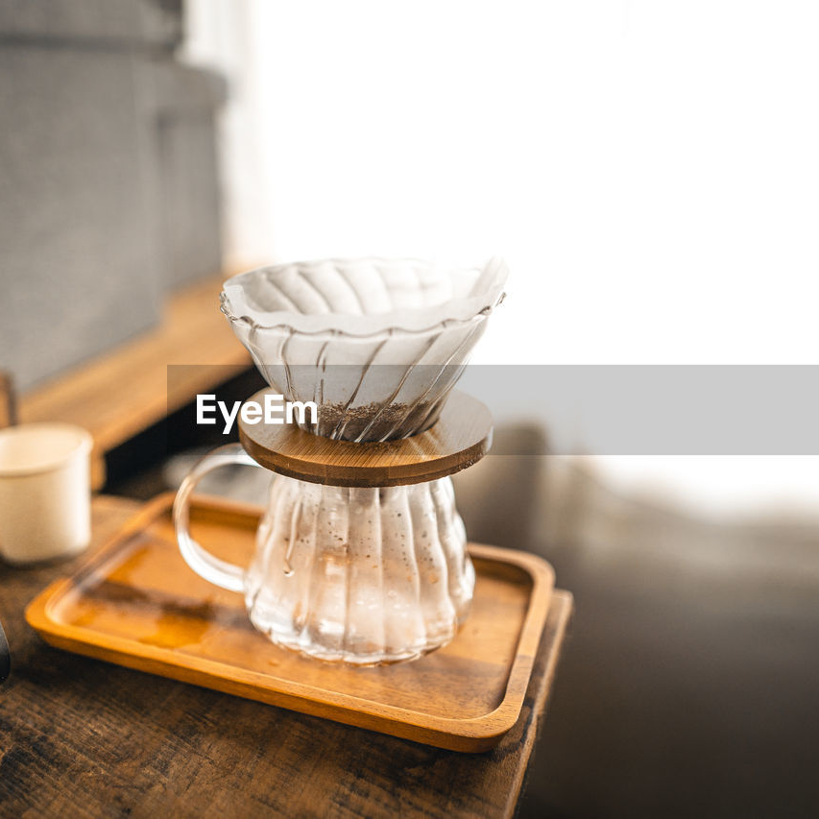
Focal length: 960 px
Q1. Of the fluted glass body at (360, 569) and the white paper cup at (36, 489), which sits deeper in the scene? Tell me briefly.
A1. The white paper cup is farther.

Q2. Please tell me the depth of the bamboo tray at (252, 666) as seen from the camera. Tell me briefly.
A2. The depth is 40.8 cm.

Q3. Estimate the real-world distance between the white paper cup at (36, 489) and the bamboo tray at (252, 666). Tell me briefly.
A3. Close to 14.8 cm.

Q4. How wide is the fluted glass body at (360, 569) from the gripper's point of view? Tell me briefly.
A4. Maybe 9.4 cm.

